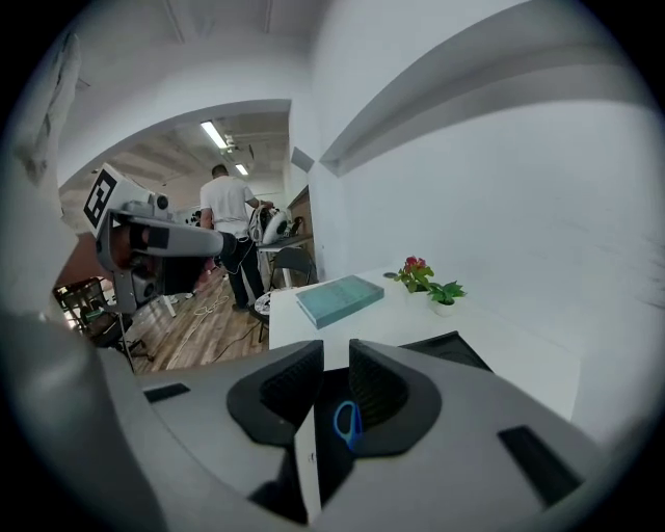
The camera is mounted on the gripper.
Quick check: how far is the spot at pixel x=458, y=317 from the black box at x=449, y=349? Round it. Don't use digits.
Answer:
Twenty-three centimetres.
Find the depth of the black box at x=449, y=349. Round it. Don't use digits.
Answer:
Twenty-one centimetres.
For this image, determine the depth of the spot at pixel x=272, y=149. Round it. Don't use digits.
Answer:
Three hundred sixty-seven centimetres.
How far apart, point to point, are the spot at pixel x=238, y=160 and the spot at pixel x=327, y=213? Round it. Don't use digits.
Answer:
Four hundred sixty-three centimetres.
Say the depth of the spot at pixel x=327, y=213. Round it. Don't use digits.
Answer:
One hundred thirty-three centimetres.
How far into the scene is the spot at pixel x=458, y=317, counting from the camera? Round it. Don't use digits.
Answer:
Thirty-seven centimetres.
